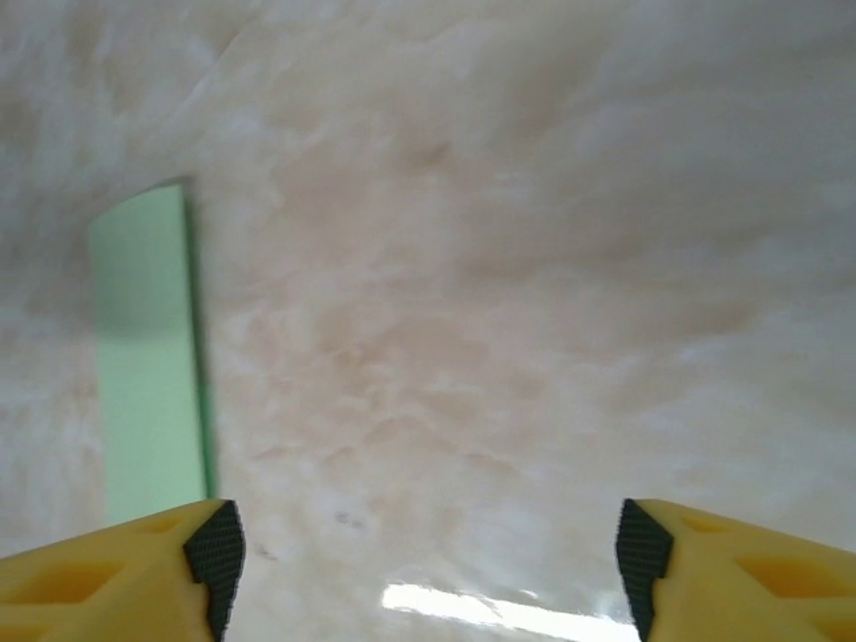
To center the gripper on the paper at x=147, y=361, go left or right? left
After a 10 centimetres push forward along its pointing axis, is the end effector still shy of the paper at x=147, y=361? Yes or no? Yes.
